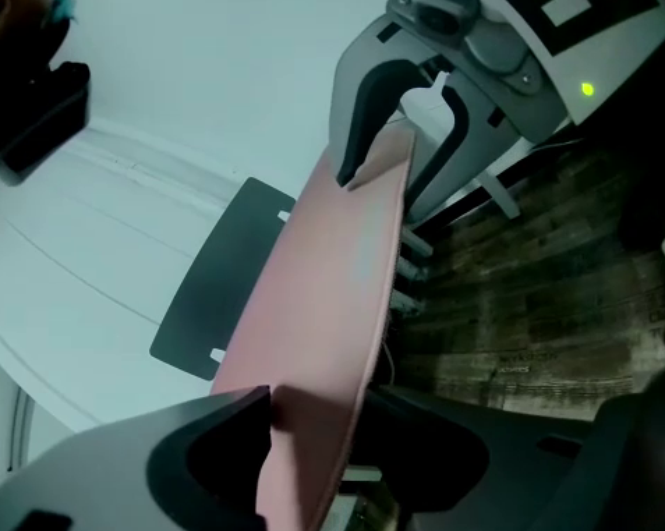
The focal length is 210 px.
[request] From the camera, how far is point (234, 317) (cm)?
[reply] About 71.9 cm
[request] Seen from the camera, which is farther off, point (279, 198) or point (197, 383)?
[reply] Point (279, 198)
[request] Where along the depth axis is point (495, 386), counting from the camera (cm)?
[reply] About 57.7 cm
[request] I wonder if point (444, 226) is further away from the camera than point (162, 312).
[reply] Yes
[request] Please report the distance between the lens and point (409, 119). Use cm.
[reply] About 64.5 cm
[request] What distance is there between point (409, 119) and point (279, 198) (cm)?
[reply] About 63.5 cm
